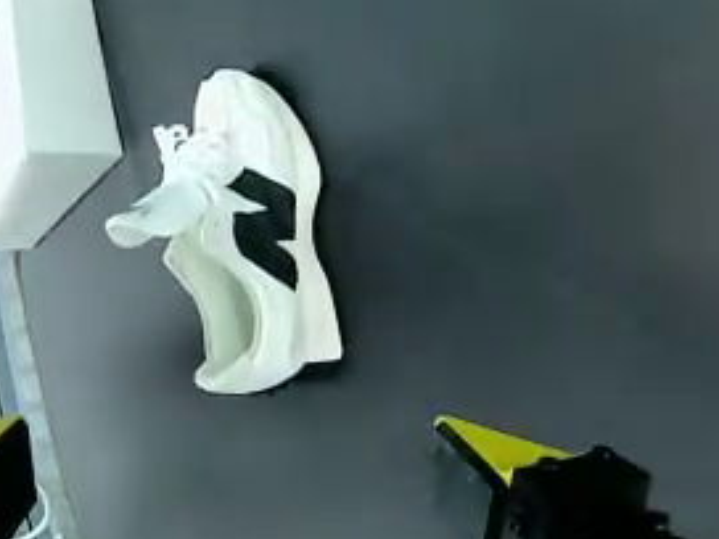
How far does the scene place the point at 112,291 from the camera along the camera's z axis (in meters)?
0.71

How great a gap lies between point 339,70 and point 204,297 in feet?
0.75

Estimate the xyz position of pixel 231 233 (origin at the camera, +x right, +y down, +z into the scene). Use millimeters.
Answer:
(-100, -28, 424)

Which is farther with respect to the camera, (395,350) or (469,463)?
(395,350)

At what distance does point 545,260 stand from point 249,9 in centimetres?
37.4

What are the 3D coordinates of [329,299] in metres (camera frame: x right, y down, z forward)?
(-0.026, 0.026, 0.475)

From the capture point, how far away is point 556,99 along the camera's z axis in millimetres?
354

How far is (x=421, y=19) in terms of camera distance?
1.326 ft

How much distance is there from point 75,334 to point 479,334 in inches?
26.20

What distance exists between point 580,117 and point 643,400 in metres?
0.19

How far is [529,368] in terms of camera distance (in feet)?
1.26

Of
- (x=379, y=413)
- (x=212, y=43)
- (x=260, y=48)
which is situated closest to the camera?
(x=379, y=413)

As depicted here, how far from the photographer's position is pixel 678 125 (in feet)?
1.00

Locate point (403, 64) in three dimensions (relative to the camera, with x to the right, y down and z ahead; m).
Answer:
(0.039, -0.160, 0.420)

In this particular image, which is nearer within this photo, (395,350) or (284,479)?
(395,350)

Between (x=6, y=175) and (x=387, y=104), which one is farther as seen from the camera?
(x=6, y=175)

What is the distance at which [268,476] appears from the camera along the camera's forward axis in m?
0.55

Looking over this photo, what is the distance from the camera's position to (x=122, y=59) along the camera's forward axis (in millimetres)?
652

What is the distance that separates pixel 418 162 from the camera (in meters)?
0.42

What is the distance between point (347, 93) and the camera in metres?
0.45

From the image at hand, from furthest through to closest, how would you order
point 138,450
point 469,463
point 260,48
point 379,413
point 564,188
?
point 138,450, point 260,48, point 379,413, point 564,188, point 469,463

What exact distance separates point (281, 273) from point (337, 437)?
16.6 centimetres

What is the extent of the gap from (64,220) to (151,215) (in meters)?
0.51
